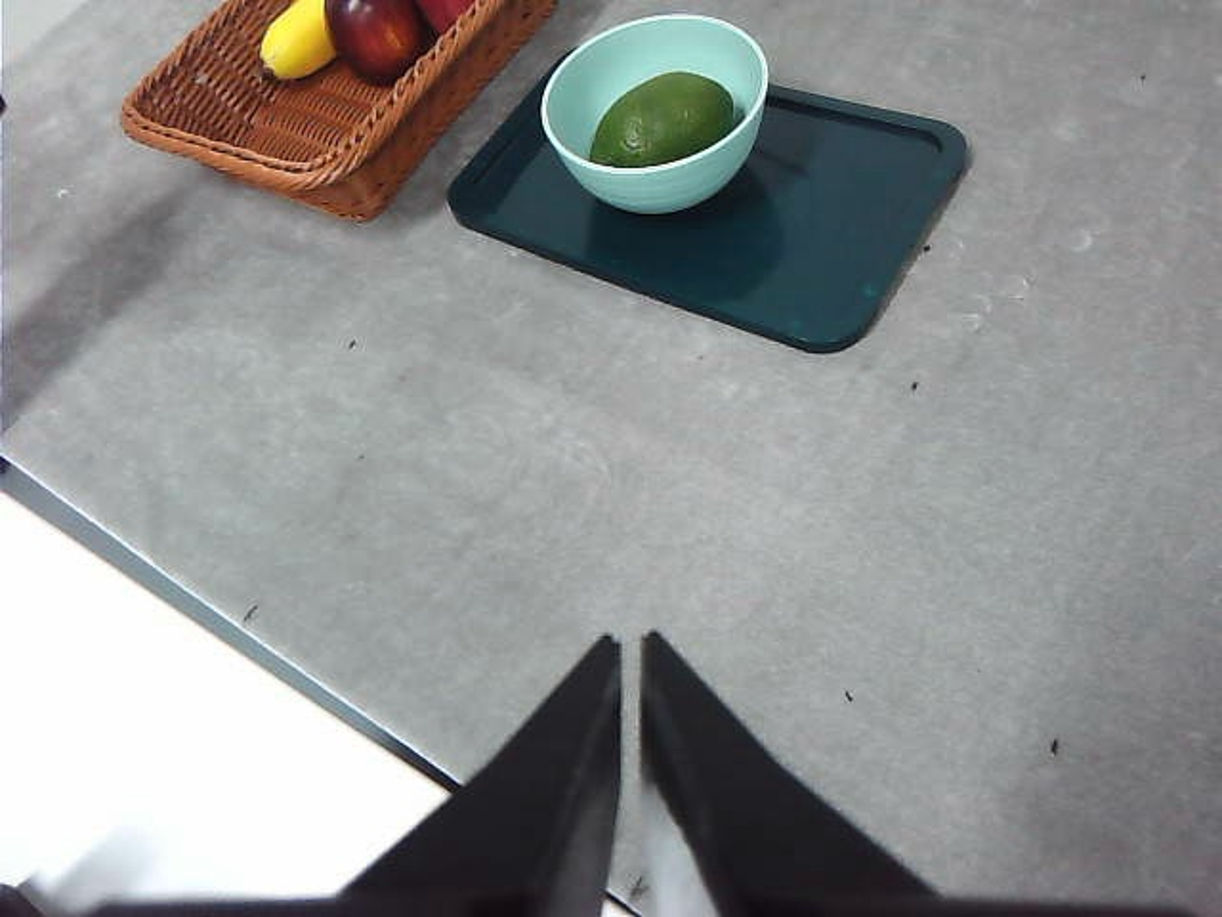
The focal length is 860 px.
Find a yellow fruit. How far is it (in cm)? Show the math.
Pixel: (298, 48)
Opposite edges: (261, 48), (326, 32)
Apparent span = √((326 - 261)² + (48 - 32)²) = 67 px
Real span ≈ 4.3 cm
Depth = focal length · real span / apparent span = 860 · 4.3 / 67 = 55.2 cm
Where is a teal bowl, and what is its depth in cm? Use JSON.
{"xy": [642, 48], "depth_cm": 47.9}
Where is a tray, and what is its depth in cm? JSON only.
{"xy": [795, 256], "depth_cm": 44.9}
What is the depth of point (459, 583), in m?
0.392
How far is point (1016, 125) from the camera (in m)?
0.471
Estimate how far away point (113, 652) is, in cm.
40.7
